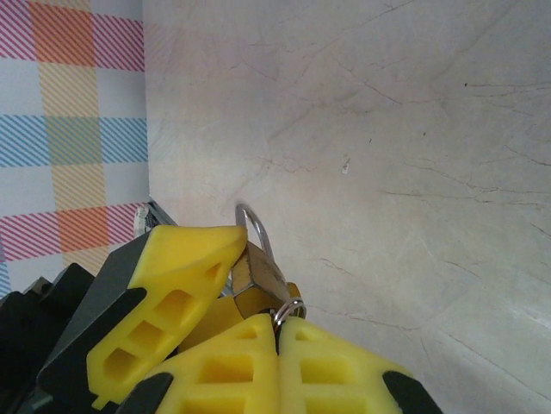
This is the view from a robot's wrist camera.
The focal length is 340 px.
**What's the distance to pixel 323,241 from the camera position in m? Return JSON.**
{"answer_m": 0.250}

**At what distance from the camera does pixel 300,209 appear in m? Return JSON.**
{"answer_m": 0.268}

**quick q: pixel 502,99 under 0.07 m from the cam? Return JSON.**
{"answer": false}

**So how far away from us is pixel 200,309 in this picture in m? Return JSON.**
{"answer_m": 0.108}

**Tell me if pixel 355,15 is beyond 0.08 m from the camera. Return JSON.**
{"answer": true}

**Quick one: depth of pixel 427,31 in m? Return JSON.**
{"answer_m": 0.166}

